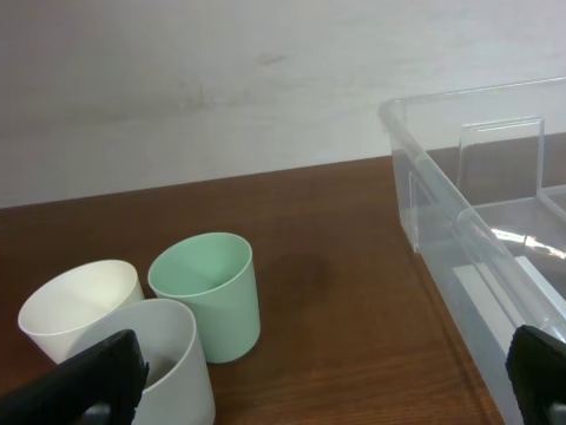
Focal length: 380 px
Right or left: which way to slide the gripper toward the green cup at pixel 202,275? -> left
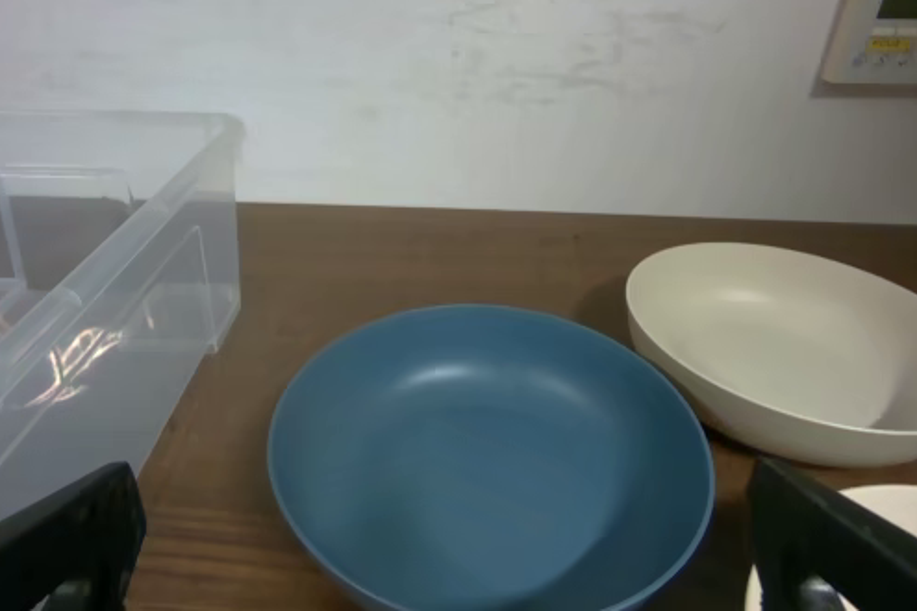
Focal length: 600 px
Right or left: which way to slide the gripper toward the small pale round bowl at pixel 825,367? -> right
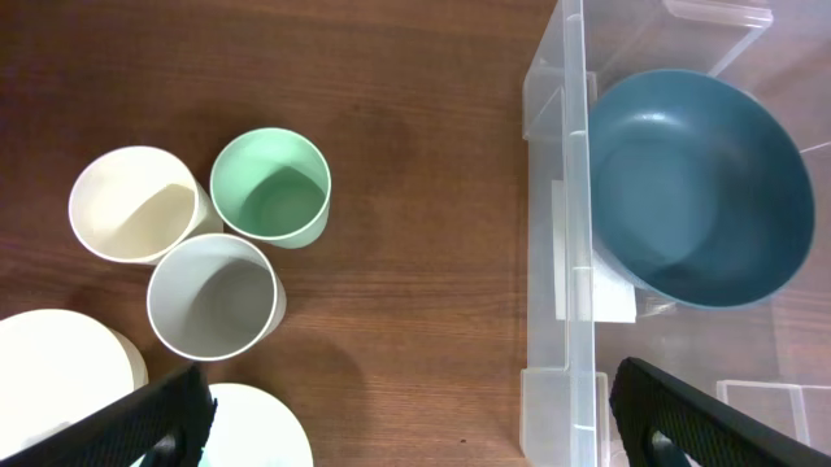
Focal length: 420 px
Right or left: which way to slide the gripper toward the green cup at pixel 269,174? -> left
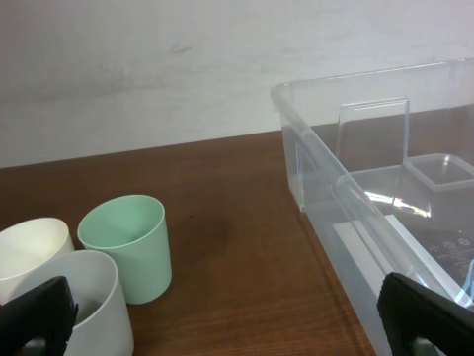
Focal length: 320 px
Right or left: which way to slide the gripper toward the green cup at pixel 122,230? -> left
